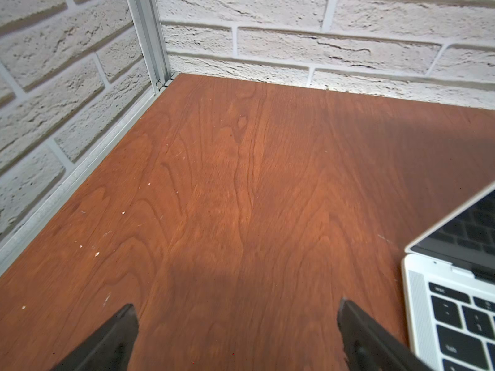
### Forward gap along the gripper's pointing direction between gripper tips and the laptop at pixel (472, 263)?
Something like 56 millimetres.

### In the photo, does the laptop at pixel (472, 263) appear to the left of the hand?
no

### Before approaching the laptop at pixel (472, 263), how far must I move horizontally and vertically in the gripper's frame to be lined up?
Move 178 millimetres right and 29 millimetres down.

